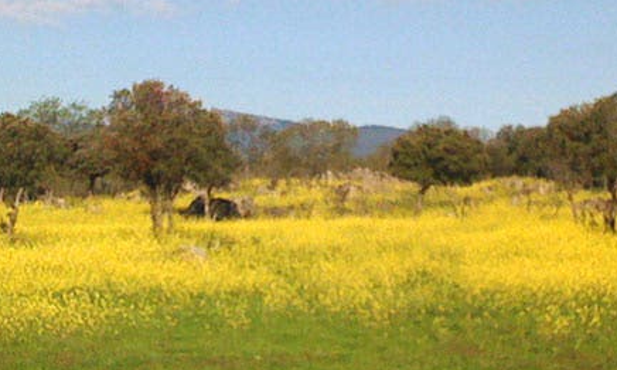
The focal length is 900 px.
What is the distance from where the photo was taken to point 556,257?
95.7ft

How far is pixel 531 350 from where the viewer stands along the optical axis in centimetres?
1717

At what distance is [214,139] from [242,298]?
20.1 m

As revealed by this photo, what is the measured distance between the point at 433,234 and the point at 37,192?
4850 cm

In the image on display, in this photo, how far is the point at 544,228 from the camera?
38.3m

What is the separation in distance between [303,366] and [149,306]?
683 cm

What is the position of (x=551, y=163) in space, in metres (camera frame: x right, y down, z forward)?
(20.57, -1.81, 75.42)

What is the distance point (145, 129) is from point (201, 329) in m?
22.3

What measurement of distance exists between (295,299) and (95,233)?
22.2 m

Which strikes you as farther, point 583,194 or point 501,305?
point 583,194

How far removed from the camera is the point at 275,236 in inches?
1549

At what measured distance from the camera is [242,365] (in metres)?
16.3

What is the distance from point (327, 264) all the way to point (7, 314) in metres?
10.6

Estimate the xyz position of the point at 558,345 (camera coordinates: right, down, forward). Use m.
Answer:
(4.89, 3.12, 17.56)

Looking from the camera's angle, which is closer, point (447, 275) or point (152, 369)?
point (152, 369)

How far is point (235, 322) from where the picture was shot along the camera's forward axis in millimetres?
20050

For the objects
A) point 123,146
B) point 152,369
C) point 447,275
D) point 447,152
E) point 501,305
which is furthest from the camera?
point 447,152

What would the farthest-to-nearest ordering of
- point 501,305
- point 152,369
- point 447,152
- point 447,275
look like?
1. point 447,152
2. point 447,275
3. point 501,305
4. point 152,369

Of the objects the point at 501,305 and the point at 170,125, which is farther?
the point at 170,125

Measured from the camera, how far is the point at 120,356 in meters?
17.1

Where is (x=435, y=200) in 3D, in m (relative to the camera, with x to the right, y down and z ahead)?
(9.18, 1.11, 64.69)

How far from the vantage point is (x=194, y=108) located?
4192 cm

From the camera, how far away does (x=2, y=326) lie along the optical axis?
19.7 m
